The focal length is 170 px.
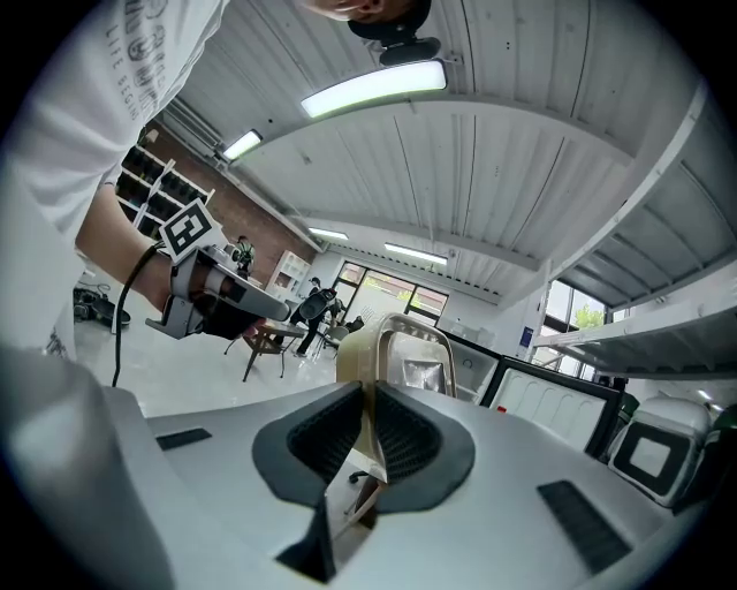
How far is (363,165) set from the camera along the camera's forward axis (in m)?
2.025

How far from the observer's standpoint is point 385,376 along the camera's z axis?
0.369ft

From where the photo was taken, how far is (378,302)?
455.5 centimetres

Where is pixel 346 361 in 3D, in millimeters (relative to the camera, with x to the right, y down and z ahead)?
(-18, 49, 124)

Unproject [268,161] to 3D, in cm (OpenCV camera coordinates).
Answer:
(-187.6, -248.4, 250.5)

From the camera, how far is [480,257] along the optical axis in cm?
278.3

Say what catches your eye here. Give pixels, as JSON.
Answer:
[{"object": "container", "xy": [396, 353]}]

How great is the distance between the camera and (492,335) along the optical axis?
342.6cm

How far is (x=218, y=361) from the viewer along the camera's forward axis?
1.485 metres

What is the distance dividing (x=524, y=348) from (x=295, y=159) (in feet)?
19.479

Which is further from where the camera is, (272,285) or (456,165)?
(272,285)

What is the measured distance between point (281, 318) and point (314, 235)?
16.514 ft

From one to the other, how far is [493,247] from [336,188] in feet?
8.974

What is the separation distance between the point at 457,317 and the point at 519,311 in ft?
5.107

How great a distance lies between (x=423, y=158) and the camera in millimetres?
1566

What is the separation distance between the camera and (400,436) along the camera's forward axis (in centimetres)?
7.8

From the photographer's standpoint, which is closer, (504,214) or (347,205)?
(504,214)

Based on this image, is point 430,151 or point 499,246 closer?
point 430,151
